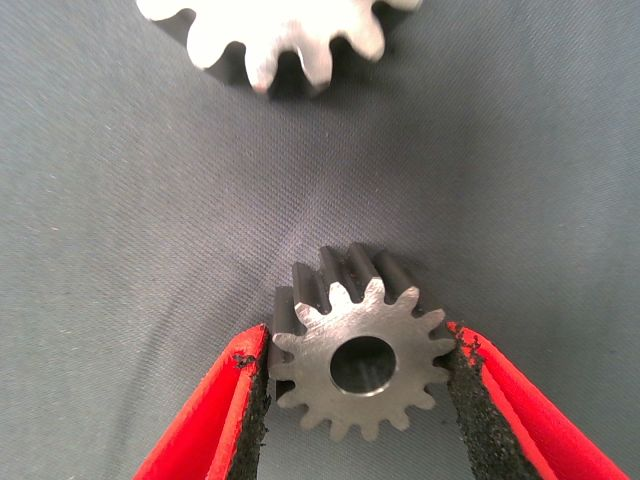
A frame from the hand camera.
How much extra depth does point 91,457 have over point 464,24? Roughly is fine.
Close to 21 millimeters.

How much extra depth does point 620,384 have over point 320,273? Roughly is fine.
Close to 25 millimeters.

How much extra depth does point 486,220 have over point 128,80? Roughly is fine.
Close to 21 millimeters.

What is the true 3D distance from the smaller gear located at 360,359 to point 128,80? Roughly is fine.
It's about 83 millimeters.

